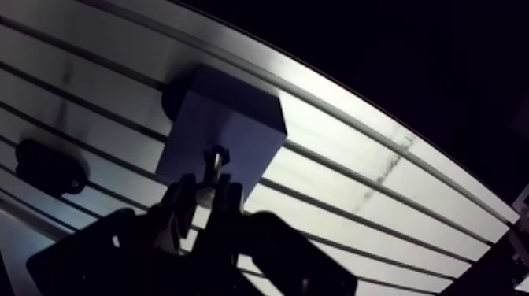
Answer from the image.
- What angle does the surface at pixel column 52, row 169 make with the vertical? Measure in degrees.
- approximately 57 deg
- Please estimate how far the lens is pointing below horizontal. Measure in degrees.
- approximately 59 deg
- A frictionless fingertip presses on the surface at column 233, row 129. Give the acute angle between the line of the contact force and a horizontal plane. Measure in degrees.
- approximately 89 deg
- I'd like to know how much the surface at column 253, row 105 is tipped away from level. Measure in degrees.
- approximately 90 deg
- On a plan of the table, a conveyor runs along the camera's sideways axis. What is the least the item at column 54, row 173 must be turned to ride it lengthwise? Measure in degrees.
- approximately 30 deg
